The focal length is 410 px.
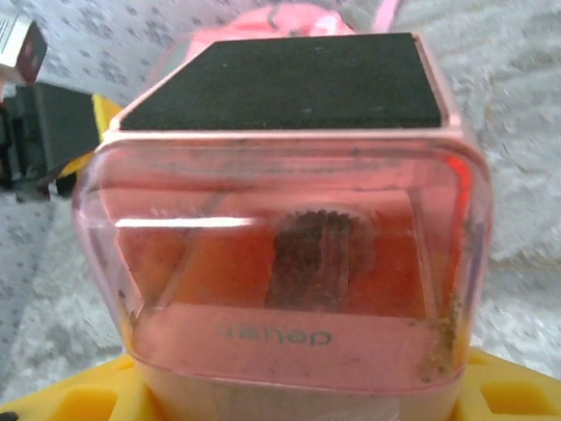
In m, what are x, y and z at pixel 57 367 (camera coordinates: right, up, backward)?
(-0.318, -0.224, -0.585)

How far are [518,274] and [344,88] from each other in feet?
0.832

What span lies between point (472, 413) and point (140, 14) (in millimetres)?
629

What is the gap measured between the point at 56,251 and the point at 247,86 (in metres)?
0.809

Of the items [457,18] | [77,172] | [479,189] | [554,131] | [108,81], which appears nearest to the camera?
[479,189]

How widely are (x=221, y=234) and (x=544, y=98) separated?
33.3 cm

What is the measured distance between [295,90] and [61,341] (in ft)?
2.189

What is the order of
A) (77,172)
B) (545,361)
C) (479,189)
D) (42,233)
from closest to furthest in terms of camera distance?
(479,189)
(545,361)
(77,172)
(42,233)

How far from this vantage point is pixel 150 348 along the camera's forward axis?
0.061 meters

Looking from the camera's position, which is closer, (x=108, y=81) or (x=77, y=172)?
(x=77, y=172)

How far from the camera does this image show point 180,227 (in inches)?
2.04

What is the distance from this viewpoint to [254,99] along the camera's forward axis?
0.203ft

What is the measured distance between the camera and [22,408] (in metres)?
0.064

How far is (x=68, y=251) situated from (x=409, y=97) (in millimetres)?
780

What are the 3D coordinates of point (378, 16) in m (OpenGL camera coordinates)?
(0.112, 0.221, -0.455)

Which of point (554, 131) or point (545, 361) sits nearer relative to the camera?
point (545, 361)

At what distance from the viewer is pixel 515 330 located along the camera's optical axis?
249 mm

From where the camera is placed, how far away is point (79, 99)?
0.886ft

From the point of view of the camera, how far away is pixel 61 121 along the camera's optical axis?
264 mm

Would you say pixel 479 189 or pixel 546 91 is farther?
pixel 546 91

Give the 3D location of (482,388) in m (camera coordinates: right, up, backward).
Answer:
(0.034, -0.030, -0.067)

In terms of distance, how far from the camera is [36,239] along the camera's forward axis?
2.824ft

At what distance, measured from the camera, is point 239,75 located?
73 millimetres
